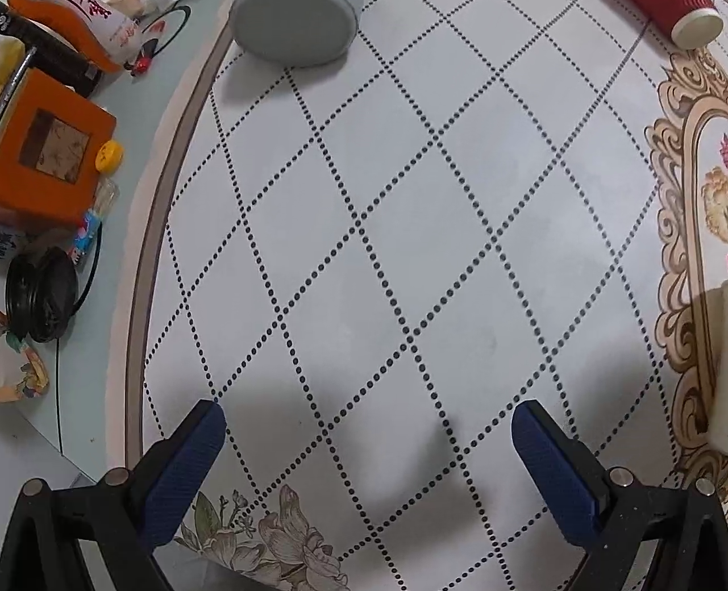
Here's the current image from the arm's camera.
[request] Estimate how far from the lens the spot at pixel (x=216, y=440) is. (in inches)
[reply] approximately 4 inches
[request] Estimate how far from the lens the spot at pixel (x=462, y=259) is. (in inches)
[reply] approximately 6 inches
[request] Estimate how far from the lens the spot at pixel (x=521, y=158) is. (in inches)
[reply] approximately 6 inches
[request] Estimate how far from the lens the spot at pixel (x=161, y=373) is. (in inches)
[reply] approximately 8 inches
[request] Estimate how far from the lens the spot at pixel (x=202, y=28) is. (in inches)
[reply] approximately 9 inches
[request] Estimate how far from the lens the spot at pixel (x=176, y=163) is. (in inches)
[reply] approximately 8 inches
